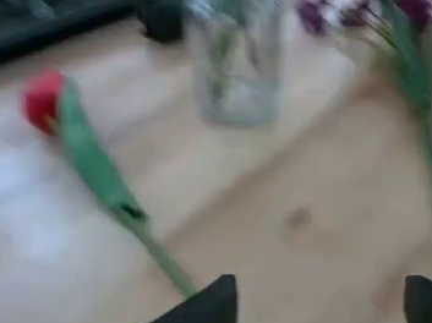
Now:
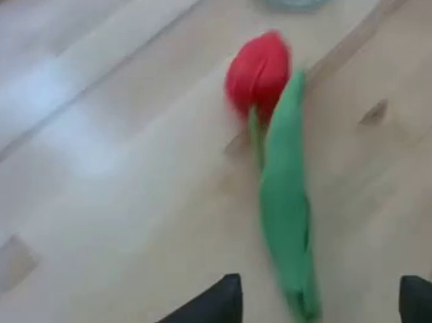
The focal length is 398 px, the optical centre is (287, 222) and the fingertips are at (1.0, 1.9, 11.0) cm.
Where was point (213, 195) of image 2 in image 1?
[140, 285]
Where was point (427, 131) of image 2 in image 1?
[340, 235]
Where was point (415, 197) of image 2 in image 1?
[327, 293]
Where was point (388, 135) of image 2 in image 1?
[306, 237]
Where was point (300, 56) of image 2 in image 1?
[234, 163]
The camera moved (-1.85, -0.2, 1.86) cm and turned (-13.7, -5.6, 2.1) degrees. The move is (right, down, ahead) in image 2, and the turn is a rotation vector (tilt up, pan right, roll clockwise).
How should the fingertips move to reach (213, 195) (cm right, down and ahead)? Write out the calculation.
In image 1: (140, 285)
Lens distortion: small
With the camera's turn undone = (140, 285) rotated by (13.7, 5.6, -2.1) degrees = (185, 193)
Disparity in x = 185 − 213 = -28 px
Pixels from centre = 185 − 287 = -102 px
Depth = (focal length × move right − pixels from centre × move ahead) ÷ disparity = (398 × (-1.85) − (-102) × 1.86) ÷ (-28) = (-736.3 − (-189.72)) ÷ (-28) = -546.58 ÷ (-28) = 19.5 cm
Right of the camera = (x − centre x) × depth ÷ focal length = (213 − 287) × 19.5 ÷ 398 = -3.6 cm
Down from the camera = (y − centre y) × depth ÷ focal length = (195 − 222) × 19.5 ÷ 398 = -1.3 cm
Offset = (right, down, depth) − fingertips = (-3.6, -1.3, 19.5) − (1.0, 1.9, 11.0) = (-4.6, -3.2, 8.5) cm
Would the fingertips close on that exact spot? no
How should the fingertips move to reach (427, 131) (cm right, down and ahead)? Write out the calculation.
In image 1: (340, 235)
Lens distortion: small
With the camera's turn undone = (340, 235) rotated by (13.7, 5.6, -2.1) degrees = (381, 135)
Disparity in x = 381 − 427 = -46 px
Pixels from centre = 381 − 287 = 94 px
Depth = (focal length × move right − pixels from centre × move ahead) ÷ disparity = (398 × (-1.85) − 94 × 1.86) ÷ (-46) = (-736.3 − 174.84) ÷ (-46) = -911.14 ÷ (-46) = 19.8 cm
Right of the camera = (x − centre x) × depth ÷ focal length = (427 − 287) × 19.8 ÷ 398 = 7.0 cm
Down from the camera = (y − centre y) × depth ÷ focal length = (131 − 222) × 19.8 ÷ 398 = -4.5 cm
Offset = (right, down, depth) − fingertips = (7.0, -4.5, 19.8) − (1.0, 1.9, 11.0) = (6.0, -6.4, 8.8) cm
Would the fingertips close on that exact spot? no
